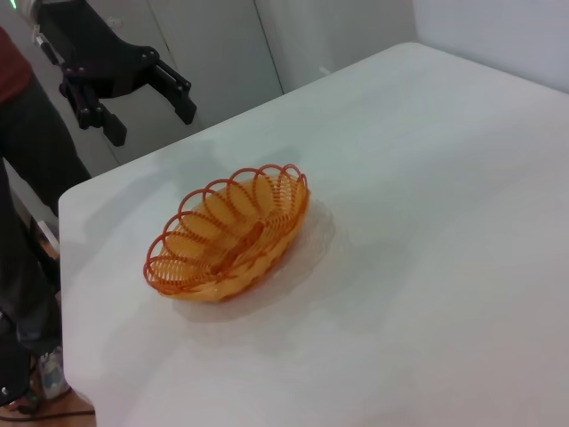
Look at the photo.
Based on this photo, what's the distance between the surface at (226, 53) and the basket at (229, 235)?
(A) 96.2 cm (B) 175.9 cm

B

need distance the surface at (496, 269) to the surface at (120, 205)
(A) 91.1 cm (B) 47.9 cm

B

Depth to the surface at (328, 304), please.
(A) 218.8 cm (B) 46.5 cm (C) 21.4 cm (D) 100.9 cm

B

Straight-line distance, the surface at (320, 234) to the surface at (138, 145)?
(A) 92.8 cm (B) 178.4 cm

B

How far away from the viewer does the basket at (229, 235) sit?
(A) 35.5 cm (B) 56.6 cm (C) 90.3 cm

B

How far is the surface at (89, 330) from me, looking through this camera?
(A) 52.1 cm (B) 24.6 cm

A

